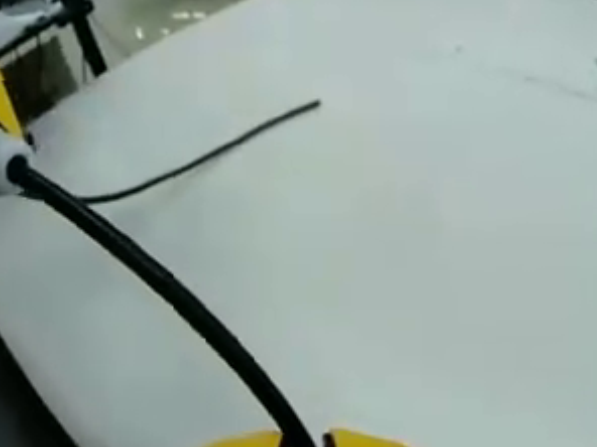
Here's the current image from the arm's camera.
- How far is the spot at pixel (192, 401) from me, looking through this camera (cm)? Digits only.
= 23.3
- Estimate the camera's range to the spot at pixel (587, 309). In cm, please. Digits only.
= 23.5
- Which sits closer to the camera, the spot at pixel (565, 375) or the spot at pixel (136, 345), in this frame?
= spot at pixel (565, 375)
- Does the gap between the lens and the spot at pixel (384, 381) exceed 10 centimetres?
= yes
